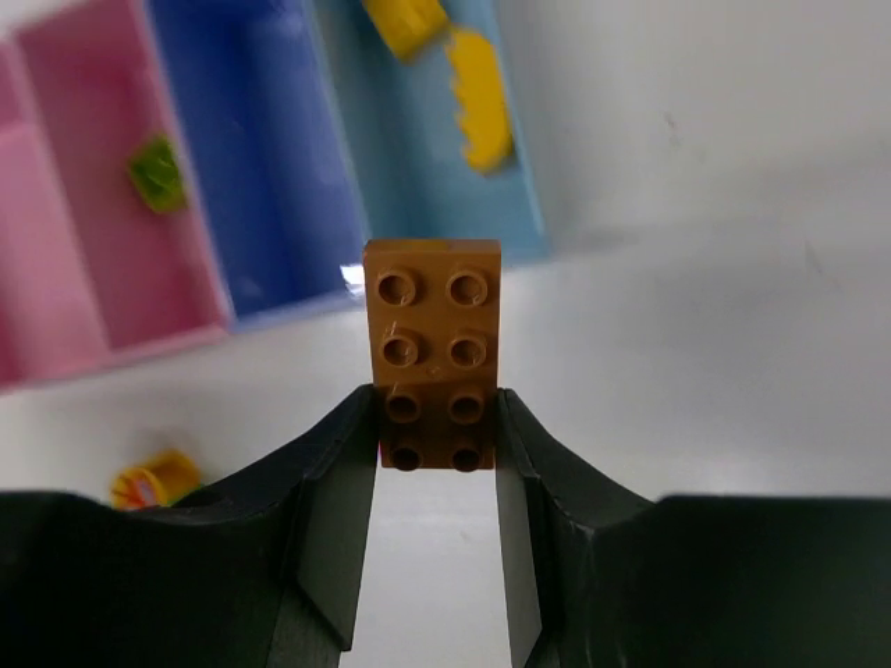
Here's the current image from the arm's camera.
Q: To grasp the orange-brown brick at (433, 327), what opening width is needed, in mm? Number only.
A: 31
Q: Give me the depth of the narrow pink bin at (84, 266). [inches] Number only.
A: 10.5
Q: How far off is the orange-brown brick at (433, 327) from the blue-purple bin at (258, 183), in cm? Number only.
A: 21.2
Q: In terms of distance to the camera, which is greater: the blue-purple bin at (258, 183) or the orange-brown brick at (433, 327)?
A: blue-purple bin
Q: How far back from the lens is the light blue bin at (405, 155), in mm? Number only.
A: 291
